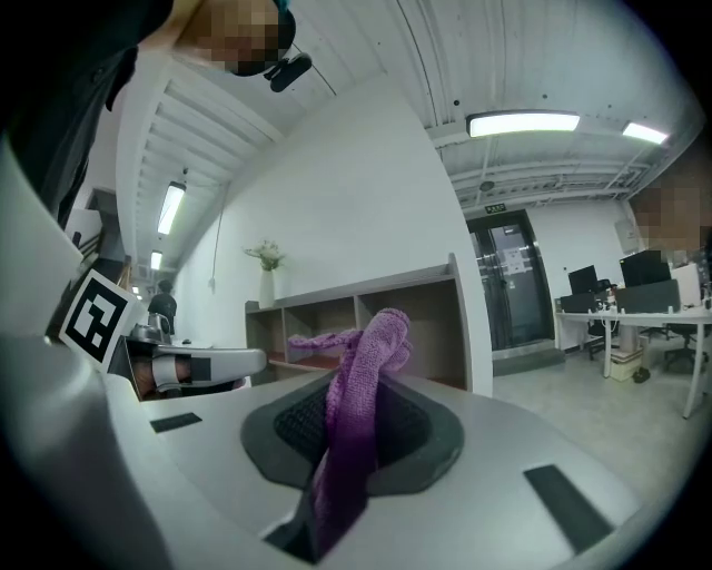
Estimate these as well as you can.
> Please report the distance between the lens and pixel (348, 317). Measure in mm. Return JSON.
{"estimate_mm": 594}
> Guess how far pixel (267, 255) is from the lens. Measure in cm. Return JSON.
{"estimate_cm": 69.2}
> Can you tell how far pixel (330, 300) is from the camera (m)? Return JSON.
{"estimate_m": 0.490}
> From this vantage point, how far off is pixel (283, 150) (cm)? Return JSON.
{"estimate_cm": 101.5}
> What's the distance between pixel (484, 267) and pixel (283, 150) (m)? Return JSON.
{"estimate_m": 3.311}
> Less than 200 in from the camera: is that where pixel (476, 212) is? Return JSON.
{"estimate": true}
